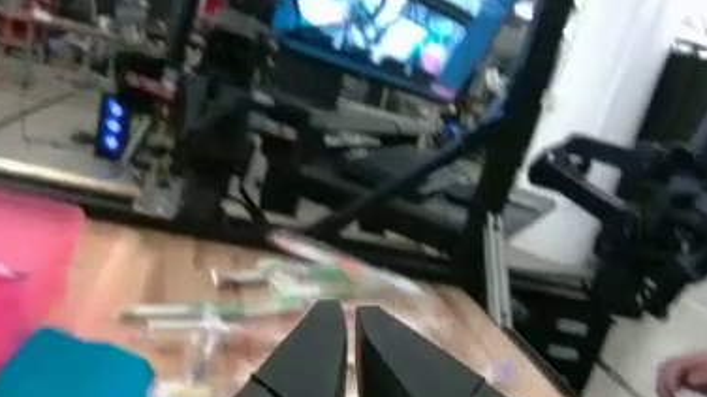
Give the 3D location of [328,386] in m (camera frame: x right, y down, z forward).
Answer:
(-0.003, 0.023, 0.073)

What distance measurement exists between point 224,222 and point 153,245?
3.60 inches

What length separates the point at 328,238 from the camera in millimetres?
642

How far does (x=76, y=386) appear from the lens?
307 millimetres

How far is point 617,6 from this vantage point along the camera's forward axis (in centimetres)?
197.6

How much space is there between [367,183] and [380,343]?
27.52 inches

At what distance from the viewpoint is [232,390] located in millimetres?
350

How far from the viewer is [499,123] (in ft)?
2.245

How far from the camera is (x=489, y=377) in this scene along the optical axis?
0.458m

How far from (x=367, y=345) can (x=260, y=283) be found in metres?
0.399

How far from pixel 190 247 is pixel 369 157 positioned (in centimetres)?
34.4

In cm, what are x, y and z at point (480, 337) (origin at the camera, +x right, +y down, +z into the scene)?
(10.3, 11.6, 51.2)

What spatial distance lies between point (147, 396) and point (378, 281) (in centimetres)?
26.5

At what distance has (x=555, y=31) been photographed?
66.5cm

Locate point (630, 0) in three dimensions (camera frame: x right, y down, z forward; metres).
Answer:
(0.841, -0.602, 1.967)

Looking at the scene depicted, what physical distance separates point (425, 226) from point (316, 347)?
0.648 m

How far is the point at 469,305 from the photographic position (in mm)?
567

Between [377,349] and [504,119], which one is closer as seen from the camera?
[377,349]

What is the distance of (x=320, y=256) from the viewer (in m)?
0.561
